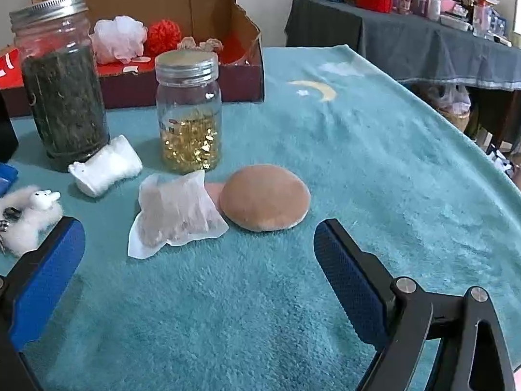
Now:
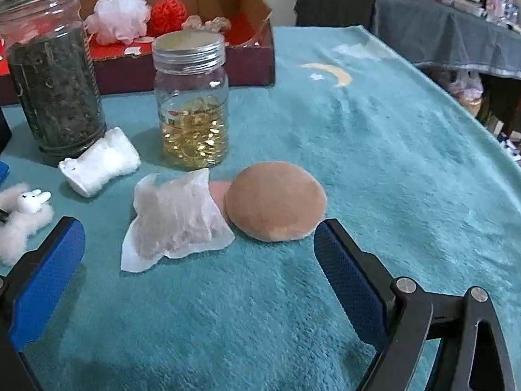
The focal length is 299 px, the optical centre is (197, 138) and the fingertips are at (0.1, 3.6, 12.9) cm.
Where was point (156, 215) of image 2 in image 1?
[159, 209]
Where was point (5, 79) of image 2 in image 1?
[17, 90]
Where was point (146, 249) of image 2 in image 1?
[150, 239]
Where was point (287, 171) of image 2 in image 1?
[274, 172]
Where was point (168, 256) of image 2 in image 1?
[170, 244]
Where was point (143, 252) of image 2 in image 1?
[147, 241]
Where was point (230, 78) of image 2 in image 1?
[223, 92]
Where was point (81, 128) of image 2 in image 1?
[88, 135]
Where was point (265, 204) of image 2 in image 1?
[254, 200]
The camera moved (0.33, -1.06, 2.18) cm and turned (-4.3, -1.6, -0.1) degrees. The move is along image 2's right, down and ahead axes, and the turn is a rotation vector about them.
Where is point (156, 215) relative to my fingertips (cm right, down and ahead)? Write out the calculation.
Same point in image 1: (159, 209)
Lens distortion: small
Without the rotation = (159, 209) rotated by (4.3, 1.6, 0.1) degrees = (168, 185)
Shift in y = 185 - 215 = -30 px
Pixels from centre = 185 - 138 = 47 px
Depth = (focal length * move down - pixels from centre * move ahead) / shift = (299 * (-1.06) - 47 * 2.18) / (-30) = (-316.94 - 102.46) / (-30) = -419.4 / (-30) = 14.0 cm
Right of the camera = (x - centre x) * depth / focal length = (156 - 197) * 14.0 / 299 = -1.9 cm
Down from the camera = (y - centre y) * depth / focal length = (215 - 138) * 14.0 / 299 = 3.6 cm
From the fingertips = (right, down, depth) - fingertips = (-1.9, 3.6, 14.0) - (0.1, 3.6, 12.9) = (-2.0, 0.0, 1.1) cm
If I closed now, would that point be between the fingertips? maybe
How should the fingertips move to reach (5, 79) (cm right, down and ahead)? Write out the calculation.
Same point in image 1: (17, 90)
Lens distortion: too large to triangulate
Depth by eye ~ 26.7 cm
Right of the camera ~ -20.5 cm
Down from the camera ~ -6.3 cm
From the fingertips = (right, down, depth) - fingertips = (-20.5, -6.3, 26.7) - (0.1, 3.6, 12.9) = (-20.6, -9.9, 13.8) cm
If I closed now, would that point be between the fingertips? no
